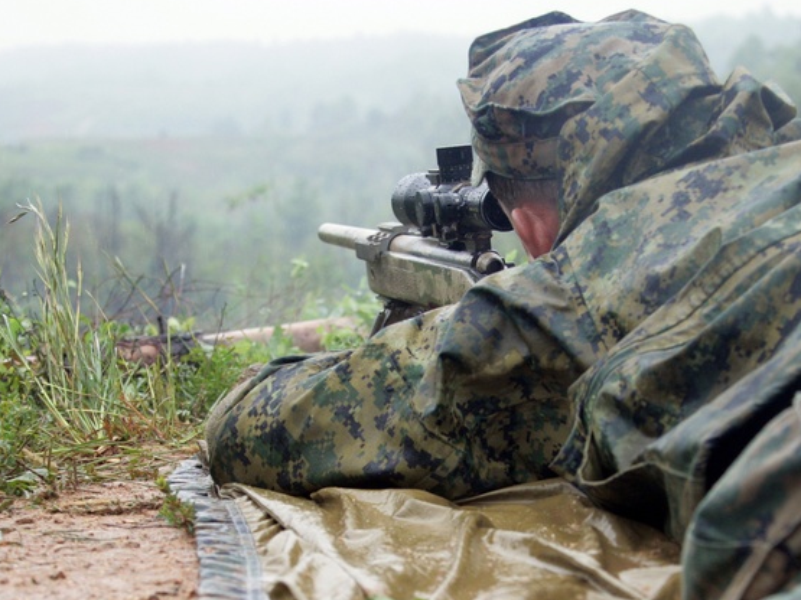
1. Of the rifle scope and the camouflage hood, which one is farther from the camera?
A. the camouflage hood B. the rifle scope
B
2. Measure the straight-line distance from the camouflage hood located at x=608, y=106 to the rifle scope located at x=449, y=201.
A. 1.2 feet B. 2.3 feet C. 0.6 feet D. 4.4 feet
A
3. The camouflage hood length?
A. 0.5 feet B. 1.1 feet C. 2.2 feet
B
